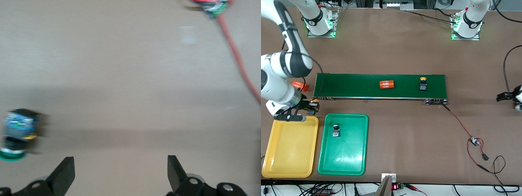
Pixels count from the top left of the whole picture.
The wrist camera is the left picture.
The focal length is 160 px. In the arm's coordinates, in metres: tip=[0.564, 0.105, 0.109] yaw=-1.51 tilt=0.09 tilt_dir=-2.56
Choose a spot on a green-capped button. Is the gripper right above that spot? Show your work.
Green-capped button: pixel (19, 132)
Going straight down, the gripper lands at: (122, 124)
Offset right in the picture ≈ -0.161 m
Offset up in the picture ≈ 0.001 m
Picture right, in the arm's axes = (cos(yaw), sin(yaw)) = (cos(-1.51), sin(-1.51)) = (0.061, -0.998)
Picture up, in the arm's axes = (-sin(yaw), cos(yaw)) = (0.998, 0.061)
Move = offset right × picture right + offset up × picture up = -0.161 × (0.061, -0.998) + 0.001 × (0.998, 0.061) = (-0.009, 0.161) m
New position = tip + move = (0.564, 0.105) + (-0.009, 0.161) = (0.555, 0.266) m
Length of the move = √((-0.009)² + 0.161²) = 0.161 m
Lined up (within 0.02 m)? 0.161 ≥ 0.02, so no
